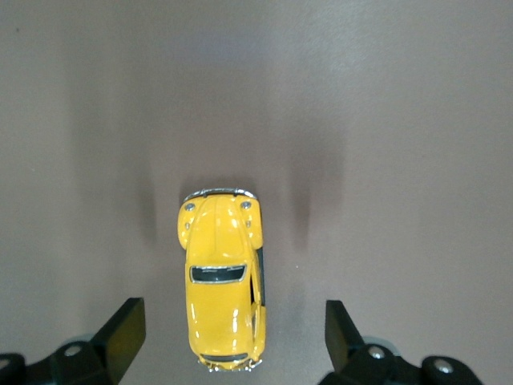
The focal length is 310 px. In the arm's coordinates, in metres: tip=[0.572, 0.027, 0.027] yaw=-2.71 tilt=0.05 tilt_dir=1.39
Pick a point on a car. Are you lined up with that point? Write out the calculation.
Car: pixel (223, 281)
Spot straight below the gripper: (238, 306)
Gap right in the picture ≈ -0.006 m
Gap up in the picture ≈ 0.017 m
Picture right, in the arm's axes = (cos(yaw), sin(yaw)) = (cos(-2.71), sin(-2.71)) = (-0.908, -0.418)
Picture up, in the arm's axes = (-sin(yaw), cos(yaw)) = (0.418, -0.908)
Move = gap right × picture right + gap up × picture up = -0.006 × (-0.908, -0.418) + 0.017 × (0.418, -0.908) = (0.013, -0.013) m
New position = tip + move = (0.572, 0.027) + (0.013, -0.013) = (0.585, 0.014) m
Length of the move = √(0.013² + (-0.013)²) = 0.018 m
Lined up (within 0.02 m)? 0.018 < 0.02, so yes
